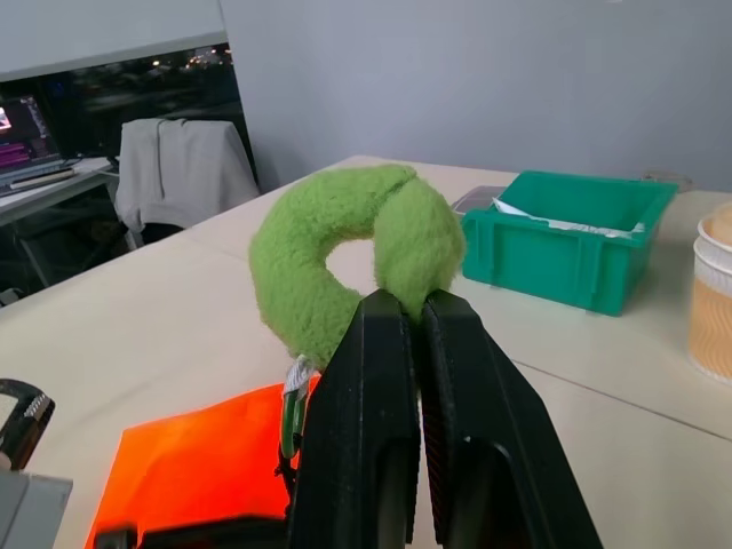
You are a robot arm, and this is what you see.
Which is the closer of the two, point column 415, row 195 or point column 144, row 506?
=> Of point column 415, row 195 and point column 144, row 506, the shallower in depth is point column 415, row 195.
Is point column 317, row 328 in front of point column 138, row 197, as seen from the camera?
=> Yes
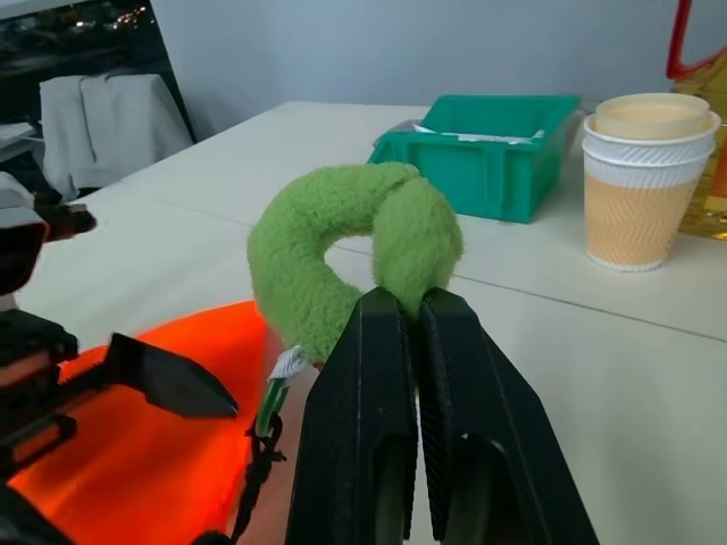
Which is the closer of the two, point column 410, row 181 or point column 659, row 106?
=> Of point column 410, row 181 and point column 659, row 106, the shallower in depth is point column 410, row 181.
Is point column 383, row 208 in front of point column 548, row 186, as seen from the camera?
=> Yes
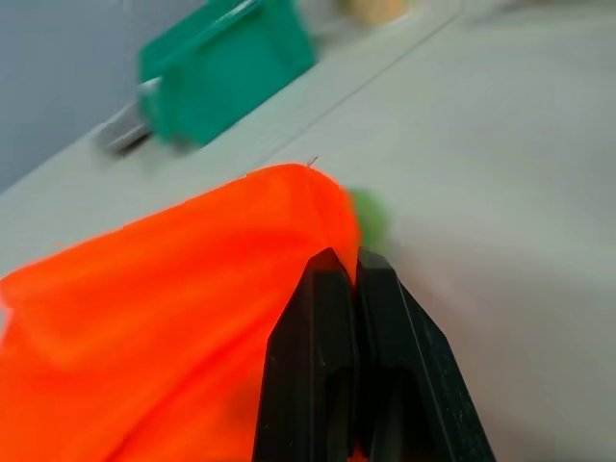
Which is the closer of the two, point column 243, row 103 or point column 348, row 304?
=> Of point column 243, row 103 and point column 348, row 304, the shallower in depth is point column 348, row 304.
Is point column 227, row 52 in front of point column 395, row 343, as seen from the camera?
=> No
